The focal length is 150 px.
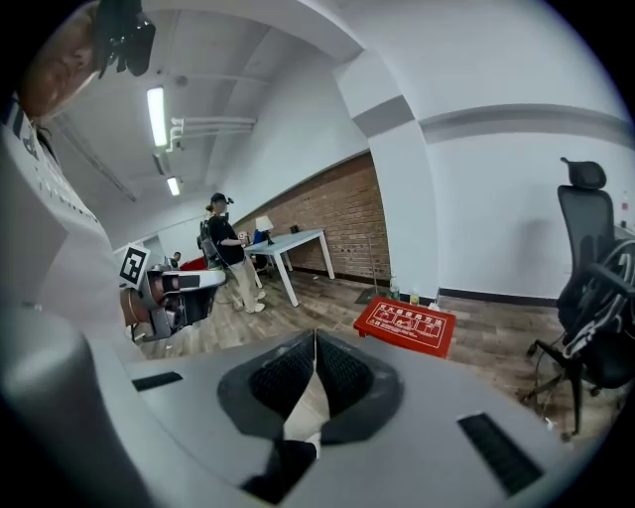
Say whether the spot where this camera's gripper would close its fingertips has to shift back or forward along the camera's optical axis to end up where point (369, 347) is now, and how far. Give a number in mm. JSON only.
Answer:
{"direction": "back", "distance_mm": 29}

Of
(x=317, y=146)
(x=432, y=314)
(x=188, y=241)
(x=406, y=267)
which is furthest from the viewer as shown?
(x=188, y=241)

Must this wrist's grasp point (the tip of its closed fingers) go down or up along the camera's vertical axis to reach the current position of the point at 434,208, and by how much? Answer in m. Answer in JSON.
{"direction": "up", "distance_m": 0.392}

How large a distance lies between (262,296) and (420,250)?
6.818 ft

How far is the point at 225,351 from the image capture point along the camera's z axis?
69 mm

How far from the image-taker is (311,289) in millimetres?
2047

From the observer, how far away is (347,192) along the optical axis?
1.540 meters

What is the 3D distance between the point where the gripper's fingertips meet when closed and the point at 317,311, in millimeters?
1548

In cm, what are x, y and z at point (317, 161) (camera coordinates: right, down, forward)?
(0.8, -104.0, 148.3)

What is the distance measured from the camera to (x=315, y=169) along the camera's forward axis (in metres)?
1.548

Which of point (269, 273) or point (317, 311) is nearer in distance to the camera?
point (317, 311)

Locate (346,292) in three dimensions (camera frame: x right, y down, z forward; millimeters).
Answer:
(364, 431, 1743)

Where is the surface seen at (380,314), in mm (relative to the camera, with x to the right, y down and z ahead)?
(271, 244, 582)

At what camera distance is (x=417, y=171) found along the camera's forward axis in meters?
0.867

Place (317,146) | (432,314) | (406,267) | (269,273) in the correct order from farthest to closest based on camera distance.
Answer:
(269,273) → (317,146) → (406,267) → (432,314)

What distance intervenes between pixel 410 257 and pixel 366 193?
2.442 ft

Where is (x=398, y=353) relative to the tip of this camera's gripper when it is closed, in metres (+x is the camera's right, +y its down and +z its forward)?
(0.052, 0.000, -0.039)

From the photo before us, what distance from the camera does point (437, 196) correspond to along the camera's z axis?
2.935 feet

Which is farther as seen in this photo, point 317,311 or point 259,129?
point 259,129

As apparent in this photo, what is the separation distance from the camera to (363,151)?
1141 millimetres

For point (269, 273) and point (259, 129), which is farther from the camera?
point (269, 273)

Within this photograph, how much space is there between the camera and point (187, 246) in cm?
394.3

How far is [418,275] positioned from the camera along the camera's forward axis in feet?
3.746

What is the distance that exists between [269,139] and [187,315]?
2.497m

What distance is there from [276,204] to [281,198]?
0.683 ft

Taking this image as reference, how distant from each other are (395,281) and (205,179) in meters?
5.434

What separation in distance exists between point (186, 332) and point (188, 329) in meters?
0.065
